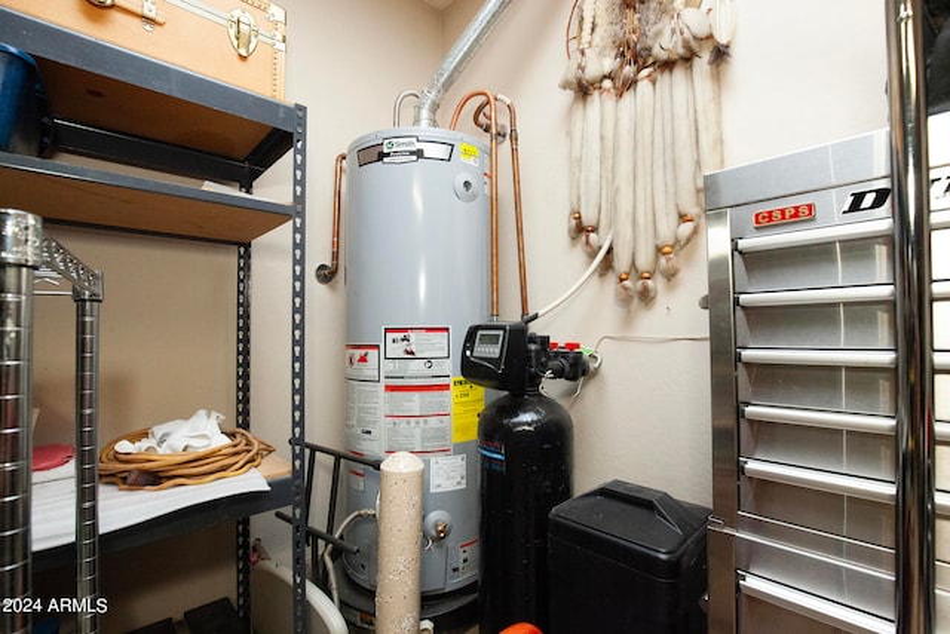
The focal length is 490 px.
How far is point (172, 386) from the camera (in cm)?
155.1
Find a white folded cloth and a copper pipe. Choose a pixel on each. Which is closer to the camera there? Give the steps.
White folded cloth: at (181, 435), depth ≈ 121.8 cm
Copper pipe: at (495, 195), depth ≈ 174.8 cm
Comparison: 121.8 < 174.8
Closer to the camera: white folded cloth
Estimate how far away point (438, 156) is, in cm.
154.5
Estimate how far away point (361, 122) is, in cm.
201.0
